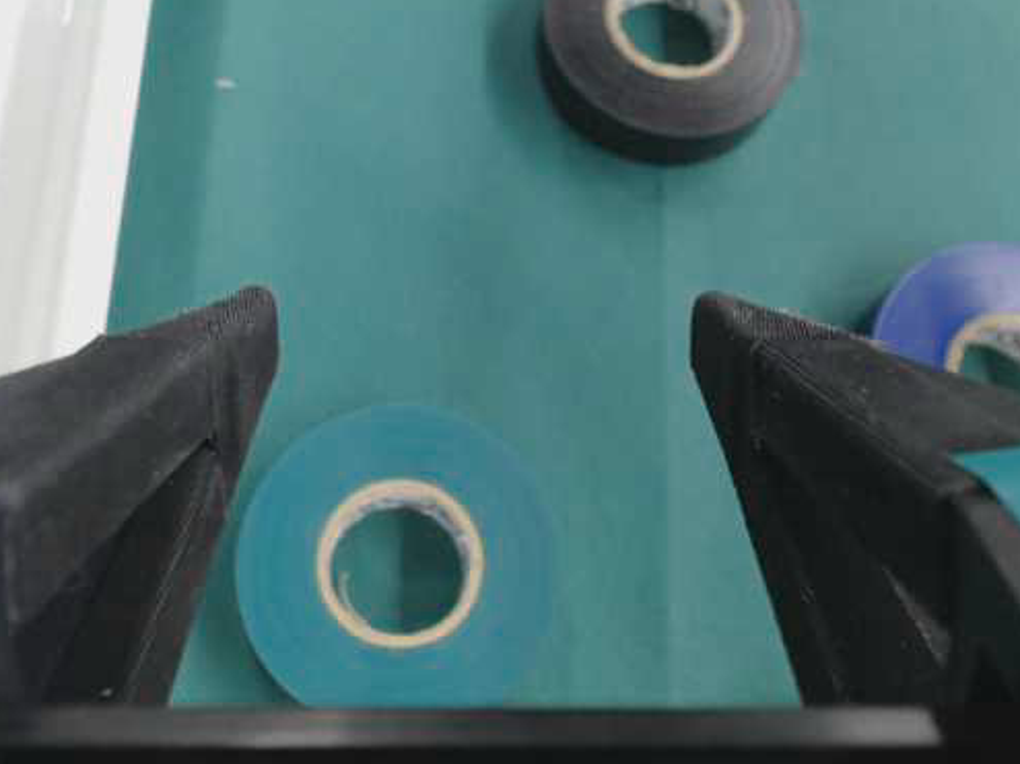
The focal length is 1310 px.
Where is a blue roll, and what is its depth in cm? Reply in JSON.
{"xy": [425, 460], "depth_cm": 30.3}
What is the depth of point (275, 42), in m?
0.35
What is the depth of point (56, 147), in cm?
33.2
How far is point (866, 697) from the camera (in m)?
0.12
